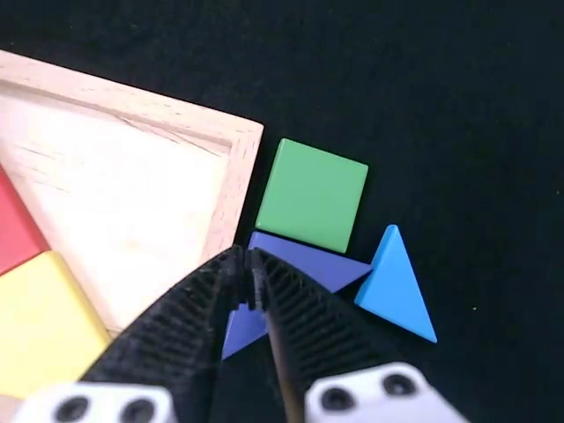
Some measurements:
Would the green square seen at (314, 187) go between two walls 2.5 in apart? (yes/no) yes
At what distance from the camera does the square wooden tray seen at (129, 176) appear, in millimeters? 148 mm, roughly.
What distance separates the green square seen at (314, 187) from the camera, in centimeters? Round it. 15 cm.
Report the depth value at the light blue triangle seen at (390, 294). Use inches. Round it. About 6 in.
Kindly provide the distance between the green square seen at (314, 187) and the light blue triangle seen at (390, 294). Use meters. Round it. Estimated: 0.05 m.
